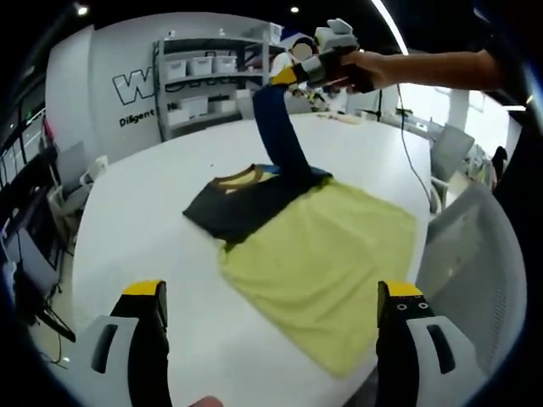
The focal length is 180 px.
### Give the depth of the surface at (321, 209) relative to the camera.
About 0.346 metres.

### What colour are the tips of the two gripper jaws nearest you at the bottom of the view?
The tips of the jaws are yellow.

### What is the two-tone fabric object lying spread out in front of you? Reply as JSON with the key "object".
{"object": "shirt"}

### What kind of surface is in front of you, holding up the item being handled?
It is a large white tabletop with rounded edges.

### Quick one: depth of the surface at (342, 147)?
That's 0.687 metres.

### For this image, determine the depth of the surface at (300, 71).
Around 0.250 metres.

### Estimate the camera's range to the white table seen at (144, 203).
Looks like 0.364 metres.

